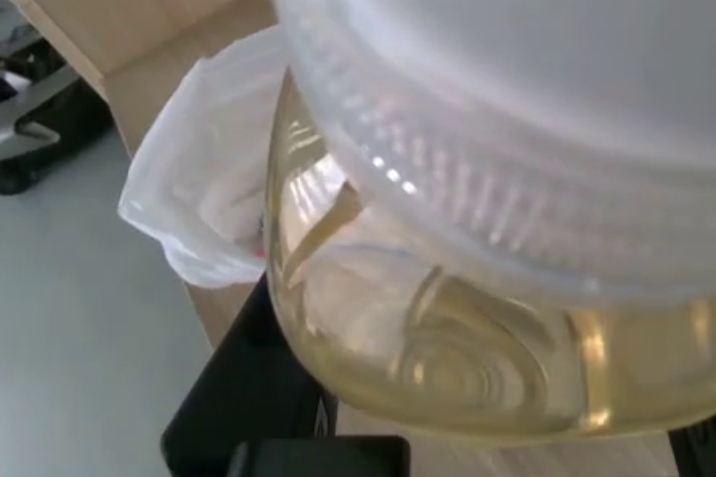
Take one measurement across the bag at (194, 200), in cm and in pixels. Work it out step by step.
Real size ≈ 17.2 cm
Edges: (186, 280), (211, 58)
Size in pixels = √((211 - 186)² + (280 - 58)²) = 223 px
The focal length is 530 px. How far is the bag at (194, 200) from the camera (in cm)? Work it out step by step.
Depth = focal length · real size / size in pixels = 530 · 17.2 / 223 = 40.9 cm
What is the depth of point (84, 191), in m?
1.704
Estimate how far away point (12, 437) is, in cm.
121.4
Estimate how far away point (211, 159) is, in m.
0.455
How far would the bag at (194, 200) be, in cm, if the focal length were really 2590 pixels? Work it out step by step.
Depth = focal length · real size / size in pixels = 2590 · 17.2 / 223 = 199.8 cm
